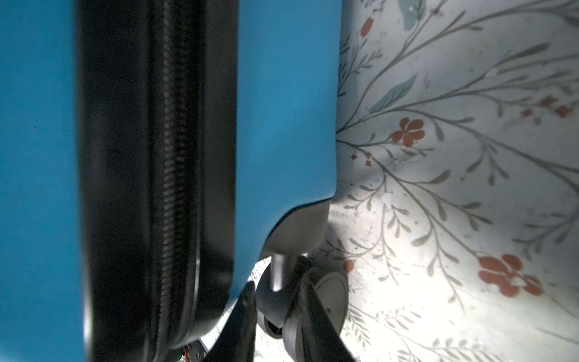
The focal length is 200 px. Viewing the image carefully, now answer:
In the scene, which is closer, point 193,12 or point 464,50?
point 193,12

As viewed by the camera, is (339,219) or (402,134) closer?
(402,134)

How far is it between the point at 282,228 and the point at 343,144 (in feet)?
0.26

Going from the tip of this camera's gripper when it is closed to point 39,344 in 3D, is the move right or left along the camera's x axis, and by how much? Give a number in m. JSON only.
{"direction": "left", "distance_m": 0.054}

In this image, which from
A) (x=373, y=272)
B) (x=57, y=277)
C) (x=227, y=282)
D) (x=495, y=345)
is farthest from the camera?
(x=373, y=272)

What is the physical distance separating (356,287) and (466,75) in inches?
5.30

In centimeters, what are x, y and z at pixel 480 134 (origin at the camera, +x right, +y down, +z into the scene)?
(9.4, -1.8, 9.5)

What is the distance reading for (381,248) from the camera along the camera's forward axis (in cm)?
13.1

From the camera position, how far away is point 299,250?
112 millimetres

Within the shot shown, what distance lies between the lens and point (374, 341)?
0.14 m

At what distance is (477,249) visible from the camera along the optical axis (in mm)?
98

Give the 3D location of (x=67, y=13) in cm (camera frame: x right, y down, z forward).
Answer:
(-4.5, -3.3, 4.3)

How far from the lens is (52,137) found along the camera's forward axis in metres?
0.04

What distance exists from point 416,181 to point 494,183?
0.100 feet

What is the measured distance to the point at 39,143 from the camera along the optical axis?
4.4cm

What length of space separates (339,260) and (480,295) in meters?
0.08

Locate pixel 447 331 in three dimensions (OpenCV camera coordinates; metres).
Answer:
(0.091, 0.077, 0.108)

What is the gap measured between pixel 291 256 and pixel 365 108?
9.9 cm

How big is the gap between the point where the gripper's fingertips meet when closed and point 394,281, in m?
0.08

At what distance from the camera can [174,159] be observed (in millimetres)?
56

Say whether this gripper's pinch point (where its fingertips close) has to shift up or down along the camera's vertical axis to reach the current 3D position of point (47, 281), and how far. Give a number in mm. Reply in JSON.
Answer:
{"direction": "up", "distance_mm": 28}

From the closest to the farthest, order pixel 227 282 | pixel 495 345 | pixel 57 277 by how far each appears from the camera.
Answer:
pixel 57 277 < pixel 227 282 < pixel 495 345

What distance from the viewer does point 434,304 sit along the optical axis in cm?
11.2

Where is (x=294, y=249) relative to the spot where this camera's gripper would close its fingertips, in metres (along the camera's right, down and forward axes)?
(0.009, -0.014, 0.015)

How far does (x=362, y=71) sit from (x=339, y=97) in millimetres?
21

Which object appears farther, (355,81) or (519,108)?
(355,81)

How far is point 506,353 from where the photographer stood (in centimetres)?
9.3
